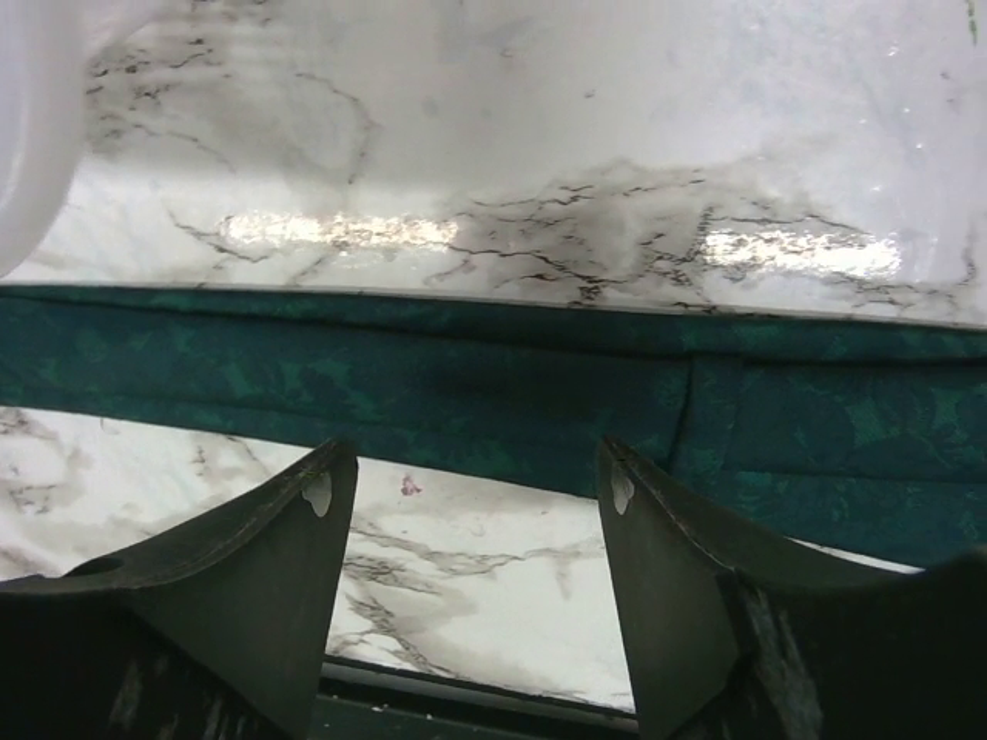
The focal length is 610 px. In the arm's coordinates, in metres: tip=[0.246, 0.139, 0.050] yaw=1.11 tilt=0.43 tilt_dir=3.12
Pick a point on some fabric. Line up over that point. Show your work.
Fabric: pixel (838, 432)
Spot straight below the gripper: (495, 395)
Offset right in the picture ≈ 0.093 m
Offset up in the picture ≈ -0.003 m
Picture right, in the arm's axes = (cos(yaw), sin(yaw)) = (cos(1.11), sin(1.11)) = (0.445, 0.896)
Picture up, in the arm's axes = (-sin(yaw), cos(yaw)) = (-0.896, 0.445)
Move = offset right × picture right + offset up × picture up = 0.093 × (0.445, 0.896) + (-0.003) × (-0.896, 0.445) = (0.044, 0.082) m
New position = tip + move = (0.246, 0.139) + (0.044, 0.082) = (0.290, 0.221) m
Length of the move = √(0.044² + 0.082²) = 0.093 m
Lined up before the move (within 0.02 m)? 0.093 ≥ 0.02, so no
